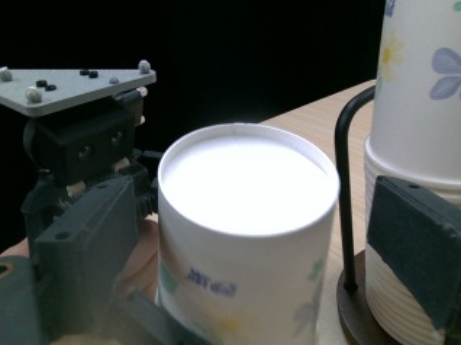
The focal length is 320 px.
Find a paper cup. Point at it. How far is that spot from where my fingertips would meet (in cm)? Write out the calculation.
Where the fingertips would meet: at (249, 191), depth ≈ 11.2 cm
Paper cup: at (248, 183), depth ≈ 9.3 cm
Ahead = object depth − fingertip depth = 9.3 − 11.2 = -1.9 cm
Right of the fingertips ≈ -0.2 cm
Down from the fingertips ≈ -0.4 cm
Distance = √(ahead² + right² + down²) = √((-1.9)² + (-0.2)² + (-0.4)²) = 2.0 cm
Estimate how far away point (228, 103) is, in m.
0.82
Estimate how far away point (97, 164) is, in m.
0.16
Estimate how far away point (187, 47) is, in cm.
72.0
